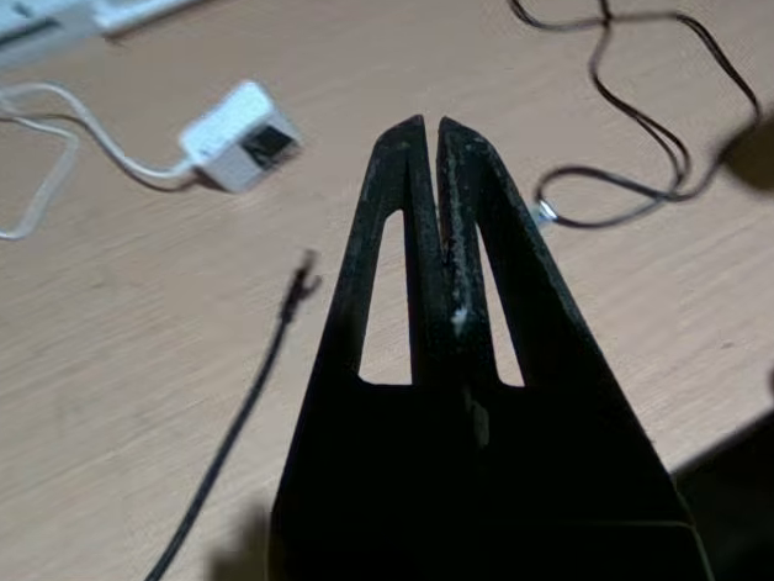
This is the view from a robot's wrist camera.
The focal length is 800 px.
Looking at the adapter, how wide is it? About 0.06m
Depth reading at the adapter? About 0.48m
